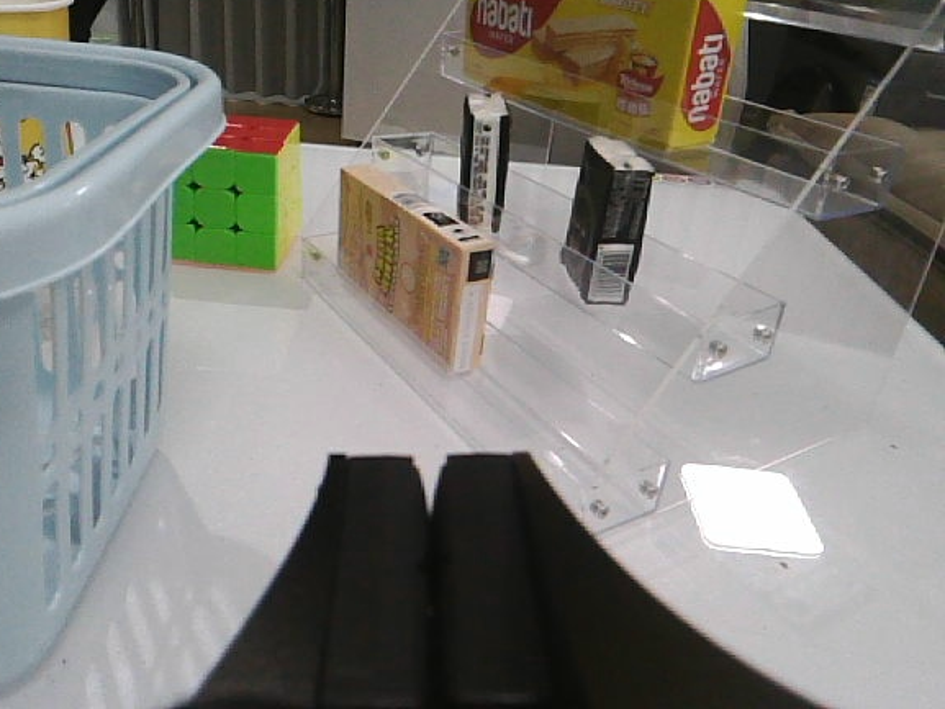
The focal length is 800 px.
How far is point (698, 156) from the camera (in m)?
0.439
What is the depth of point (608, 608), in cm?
7.6
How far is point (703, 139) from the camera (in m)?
0.436
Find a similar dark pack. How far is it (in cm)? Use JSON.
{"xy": [485, 153], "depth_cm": 47.6}
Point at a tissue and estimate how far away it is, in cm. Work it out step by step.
Location: (610, 221)
Edges: (589, 303), (625, 144)
Size in the image = √((625 - 589)² + (303 - 144)²) = 163 px
Physical size ≈ 8.1 cm
Distance = focal length · physical size / size in the image = 800 · 8.1 / 163 = 39.8 cm
